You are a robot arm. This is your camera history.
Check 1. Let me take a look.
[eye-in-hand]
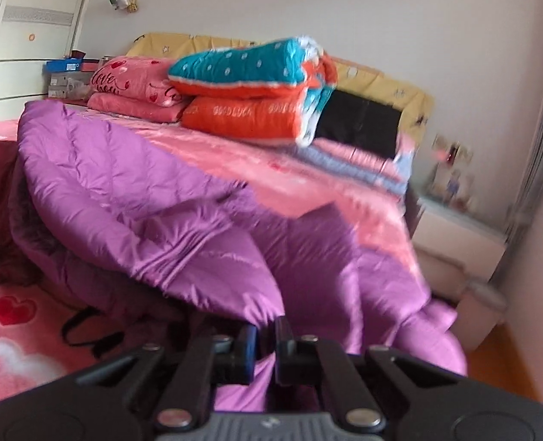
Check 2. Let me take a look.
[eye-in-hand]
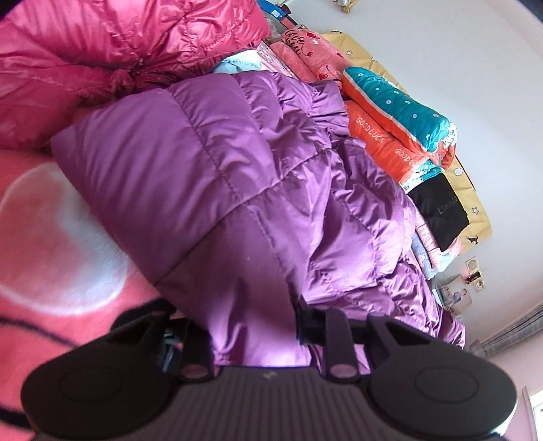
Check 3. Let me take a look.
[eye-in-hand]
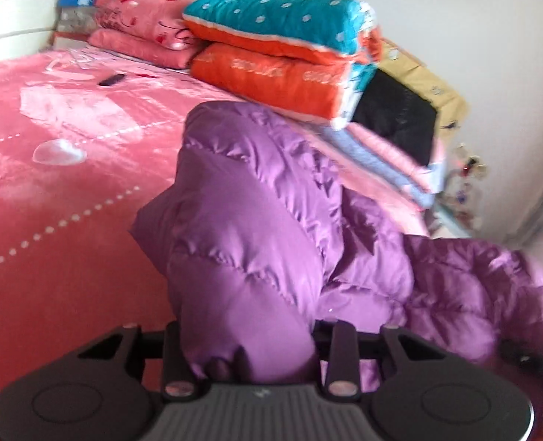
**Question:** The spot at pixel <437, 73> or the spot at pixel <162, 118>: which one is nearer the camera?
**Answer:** The spot at pixel <162, 118>

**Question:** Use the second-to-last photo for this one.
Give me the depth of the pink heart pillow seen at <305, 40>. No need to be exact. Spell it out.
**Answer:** One hundred seventeen centimetres

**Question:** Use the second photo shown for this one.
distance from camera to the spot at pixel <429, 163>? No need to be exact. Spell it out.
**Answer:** One hundred three centimetres

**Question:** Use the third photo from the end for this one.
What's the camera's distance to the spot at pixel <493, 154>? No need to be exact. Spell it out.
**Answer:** One hundred forty-two centimetres

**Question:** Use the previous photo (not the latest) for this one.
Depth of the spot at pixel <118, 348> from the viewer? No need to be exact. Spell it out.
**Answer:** Six centimetres

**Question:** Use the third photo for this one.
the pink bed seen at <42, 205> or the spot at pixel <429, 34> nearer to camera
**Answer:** The pink bed seen at <42, 205>

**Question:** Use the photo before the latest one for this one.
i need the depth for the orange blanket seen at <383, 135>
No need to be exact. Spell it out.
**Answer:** One hundred two centimetres

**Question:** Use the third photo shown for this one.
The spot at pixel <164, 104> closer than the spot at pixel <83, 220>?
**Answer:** No

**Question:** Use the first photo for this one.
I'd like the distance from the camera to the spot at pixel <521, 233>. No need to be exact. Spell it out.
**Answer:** One hundred twenty-seven centimetres

